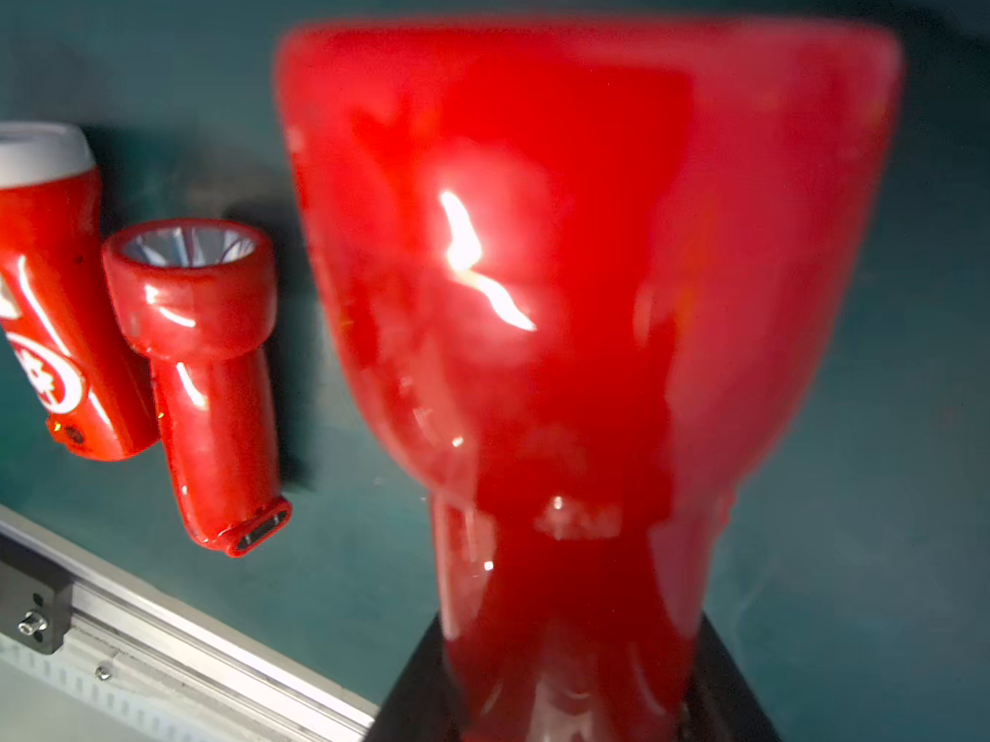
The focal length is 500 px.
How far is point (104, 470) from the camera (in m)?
0.244
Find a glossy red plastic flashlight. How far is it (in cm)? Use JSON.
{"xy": [190, 270], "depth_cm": 14.8}
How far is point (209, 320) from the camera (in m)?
0.153
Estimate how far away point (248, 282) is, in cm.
15.8
